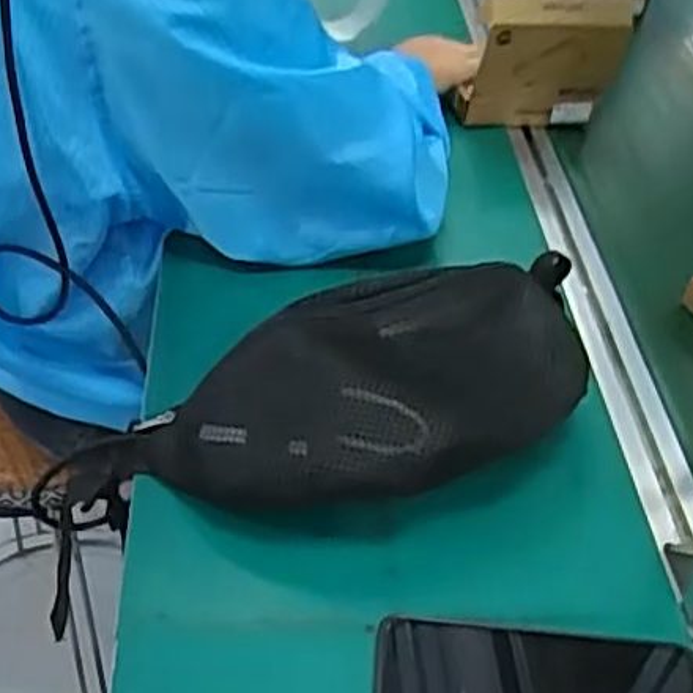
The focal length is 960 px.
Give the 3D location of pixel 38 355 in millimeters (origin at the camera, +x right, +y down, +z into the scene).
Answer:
(-241, 9, 761)

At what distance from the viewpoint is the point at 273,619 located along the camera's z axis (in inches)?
18.82

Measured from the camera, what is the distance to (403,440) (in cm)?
56.1

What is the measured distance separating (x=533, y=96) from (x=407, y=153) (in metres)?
0.322

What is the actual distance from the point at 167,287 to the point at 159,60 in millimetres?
192

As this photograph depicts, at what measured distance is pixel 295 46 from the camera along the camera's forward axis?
62.8cm

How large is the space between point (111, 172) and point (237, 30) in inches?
4.75

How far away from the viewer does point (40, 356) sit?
2.498 ft

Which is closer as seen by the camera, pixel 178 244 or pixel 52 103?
pixel 52 103

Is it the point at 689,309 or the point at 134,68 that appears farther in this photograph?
the point at 689,309

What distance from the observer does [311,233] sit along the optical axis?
0.697 meters

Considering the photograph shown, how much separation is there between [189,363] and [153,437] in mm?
248

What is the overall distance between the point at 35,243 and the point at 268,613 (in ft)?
1.060

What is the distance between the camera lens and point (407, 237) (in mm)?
720

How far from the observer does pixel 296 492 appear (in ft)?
1.679

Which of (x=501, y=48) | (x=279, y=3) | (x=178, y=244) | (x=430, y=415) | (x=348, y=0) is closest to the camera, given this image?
(x=430, y=415)

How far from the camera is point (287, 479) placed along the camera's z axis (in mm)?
510

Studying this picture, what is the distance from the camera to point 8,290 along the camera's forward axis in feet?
2.345

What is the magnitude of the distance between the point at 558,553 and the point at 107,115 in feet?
1.248

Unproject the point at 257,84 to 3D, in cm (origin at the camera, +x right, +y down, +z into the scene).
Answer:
(-5.3, -15.5, 61.1)

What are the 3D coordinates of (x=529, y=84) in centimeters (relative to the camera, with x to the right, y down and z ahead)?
(17.3, -24.2, 94.9)

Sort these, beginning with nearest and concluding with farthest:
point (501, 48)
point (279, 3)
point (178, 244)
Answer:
point (279, 3)
point (178, 244)
point (501, 48)
